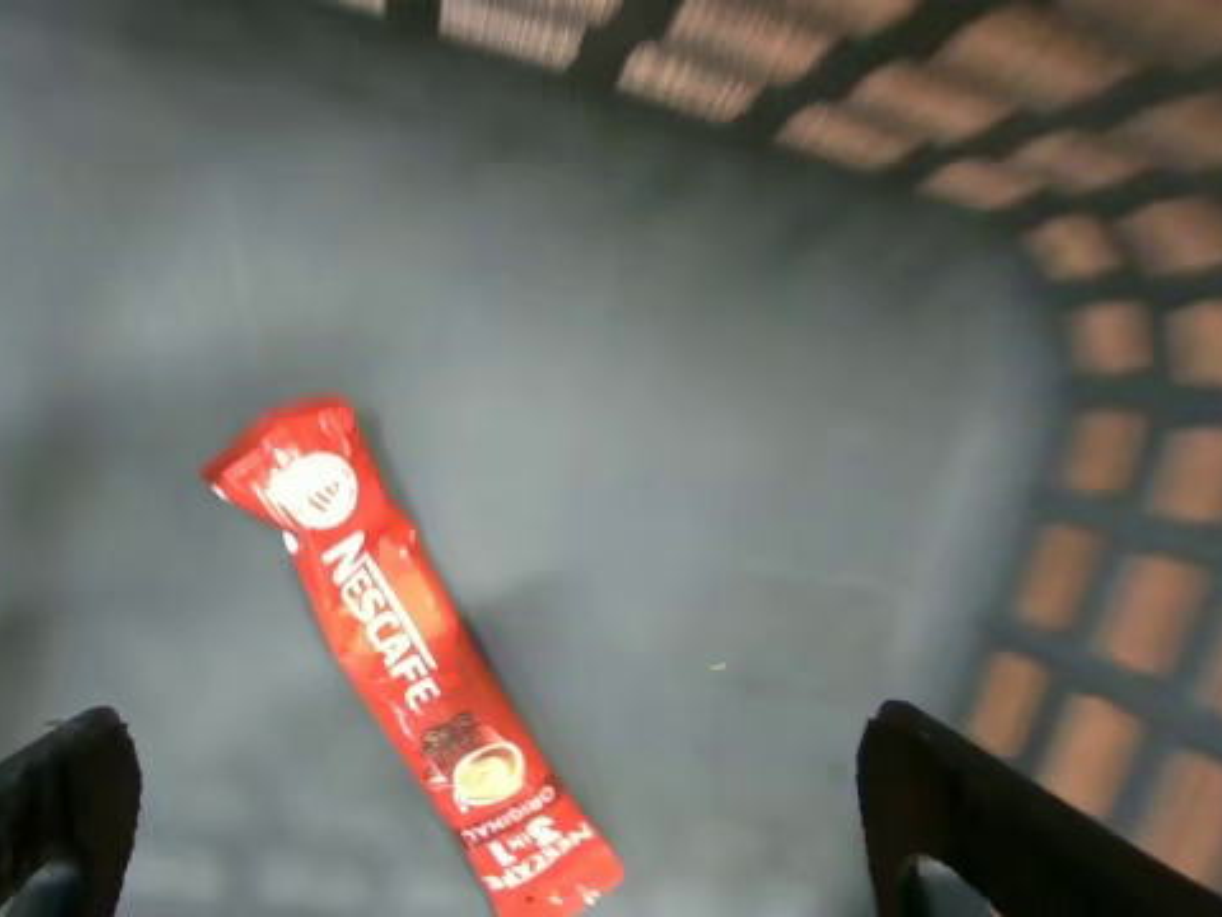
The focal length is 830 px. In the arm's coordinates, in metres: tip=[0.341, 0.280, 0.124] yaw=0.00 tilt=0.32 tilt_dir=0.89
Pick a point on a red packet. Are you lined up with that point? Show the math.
Red packet: pixel (294, 472)
Going straight down, the gripper lands at: (408, 513)
Offset right in the picture ≈ -0.025 m
Offset up in the picture ≈ 0.012 m
Picture right, in the arm's axes = (cos(yaw), sin(yaw)) = (cos(0.00), sin(0.00)) = (1.000, 0.000)
Picture up, in the arm's axes = (-sin(yaw), cos(yaw)) = (0.000, 1.000)
Move = offset right · picture right + offset up · picture up = -0.025 · (1.000, 0.000) + 0.012 · (0.000, 1.000) = (-0.025, 0.012) m
New position = tip + move = (0.341, 0.280) + (-0.025, 0.012) = (0.316, 0.292) m
Distance to move = √((-0.025)² + 0.012²) = 0.028 m
Lined up (within 0.02 m)? 0.028 ≥ 0.02, so no
